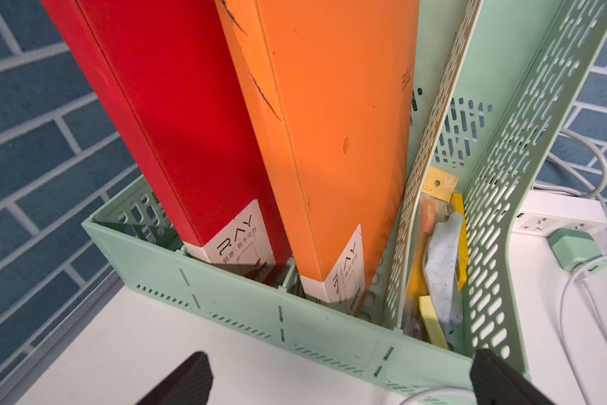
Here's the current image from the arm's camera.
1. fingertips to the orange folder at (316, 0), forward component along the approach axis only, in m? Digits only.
0.083
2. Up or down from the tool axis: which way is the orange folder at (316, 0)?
up
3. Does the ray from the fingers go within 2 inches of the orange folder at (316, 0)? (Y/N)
N
